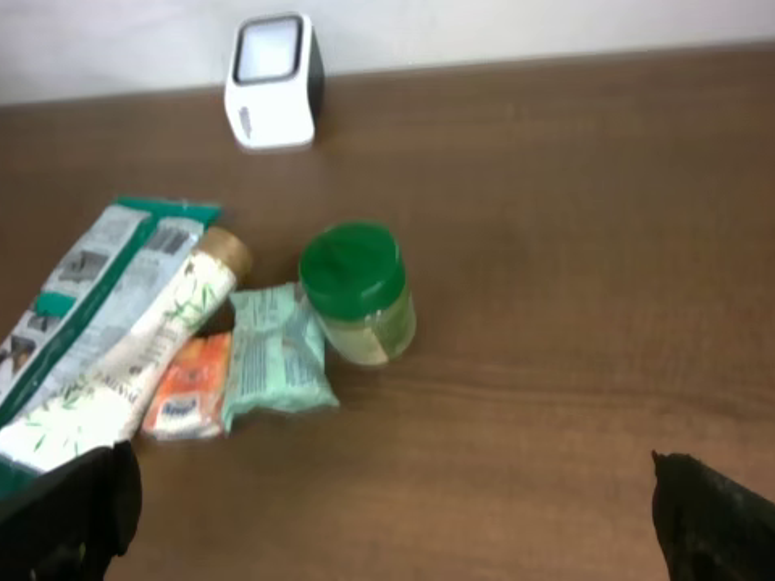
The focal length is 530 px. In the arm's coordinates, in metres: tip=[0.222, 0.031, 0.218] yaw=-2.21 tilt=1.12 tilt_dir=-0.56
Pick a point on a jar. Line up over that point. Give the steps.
Jar: at (356, 291)
Going straight down, the gripper lands: below the picture
Error right in the picture ≈ -0.044 m
Error up in the picture ≈ 0.167 m
Picture right, in the arm's axes = (cos(yaw), sin(yaw)) = (cos(-2.21), sin(-2.21)) = (-0.597, -0.803)
Picture up, in the arm's axes = (-sin(yaw), cos(yaw)) = (0.803, -0.597)
Move = error right × picture right + error up × picture up = -0.044 × (-0.597, -0.803) + 0.167 × (0.803, -0.597) = (0.160, -0.064) m
New position = tip + move = (0.222, 0.031) + (0.160, -0.064) = (0.382, -0.033) m
Length of the move = √(0.160² + (-0.064)²) = 0.172 m
Lined up already (within 0.02 m)? 0.172 ≥ 0.02, so no
